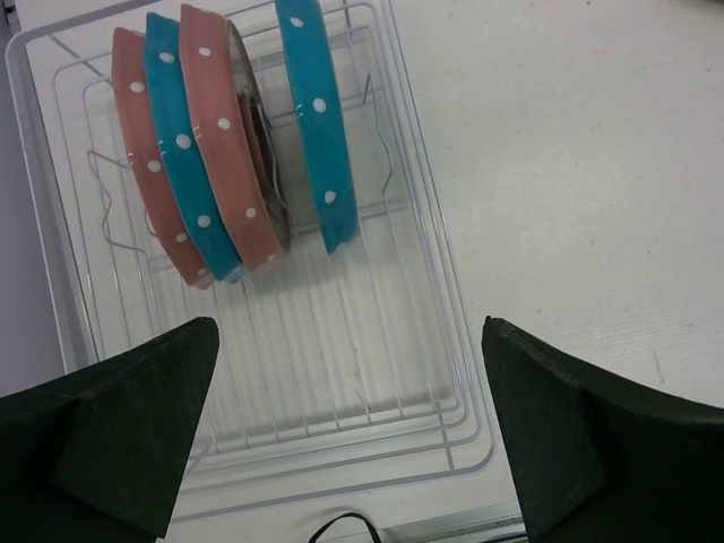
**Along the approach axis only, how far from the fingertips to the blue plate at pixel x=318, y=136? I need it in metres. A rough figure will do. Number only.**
0.13

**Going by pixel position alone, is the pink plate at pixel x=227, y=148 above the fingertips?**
yes

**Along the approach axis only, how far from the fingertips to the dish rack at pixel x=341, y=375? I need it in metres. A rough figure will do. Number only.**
0.11

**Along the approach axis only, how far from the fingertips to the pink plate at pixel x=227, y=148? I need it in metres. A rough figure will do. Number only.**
0.13

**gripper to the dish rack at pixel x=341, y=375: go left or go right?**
left

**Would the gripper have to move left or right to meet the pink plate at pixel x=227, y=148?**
left

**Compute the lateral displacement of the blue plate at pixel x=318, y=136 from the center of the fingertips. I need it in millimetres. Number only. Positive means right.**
-19

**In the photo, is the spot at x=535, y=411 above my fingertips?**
no

